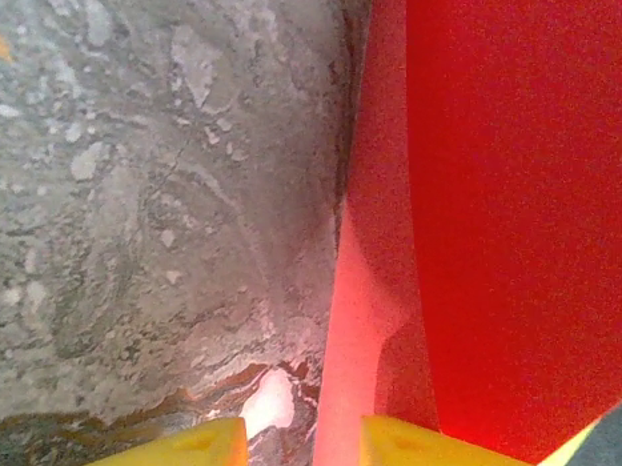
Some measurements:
Looking through the camera, point <518, 104> is about 0.084 metres away.
A string stretched from point <432, 333> to point <386, 393> would measure 0.017 metres.
From where the picture was taken, point <538, 73> is about 0.084 metres away.
Seen from the camera, point <584, 191> lies at a depth of 0.080 metres.
distance from point <538, 73> to point <573, 21> is roughly 0.010 metres
The Euclidean distance from point <584, 191> to point <518, 104> measures 0.017 metres.
